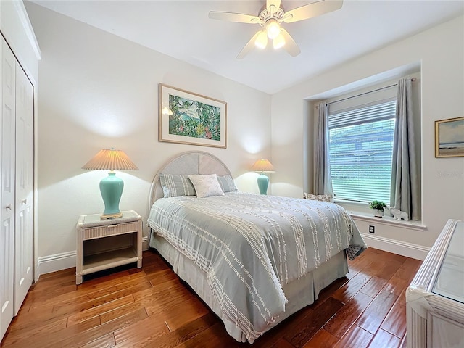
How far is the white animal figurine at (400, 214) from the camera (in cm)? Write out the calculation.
Endpoints: (390, 212), (408, 218)
True span ~ 26.2 cm
Apparent span = sqrt((408 - 390)**2 + (218 - 212)**2) = 19 px
Focal length ~ 190 px
Distance from the camera = focal length * true span / apparent span = 190 * 26.2 / 19 = 262.0 cm
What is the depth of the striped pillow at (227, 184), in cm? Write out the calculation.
Endpoints: (217, 176), (237, 191)
True span ~ 42.7 cm
Apparent span = sqrt((237 - 217)**2 + (191 - 176)**2) = 25 px
Distance from the camera = focal length * true span / apparent span = 190 * 42.7 / 25 = 324.5 cm
